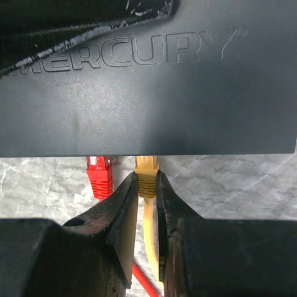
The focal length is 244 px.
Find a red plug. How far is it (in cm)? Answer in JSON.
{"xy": [100, 173], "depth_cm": 14.6}
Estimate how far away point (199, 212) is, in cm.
16.3
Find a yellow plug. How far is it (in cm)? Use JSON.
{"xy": [146, 169], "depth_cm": 14.1}
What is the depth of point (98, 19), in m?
0.083
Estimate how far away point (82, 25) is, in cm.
8.3
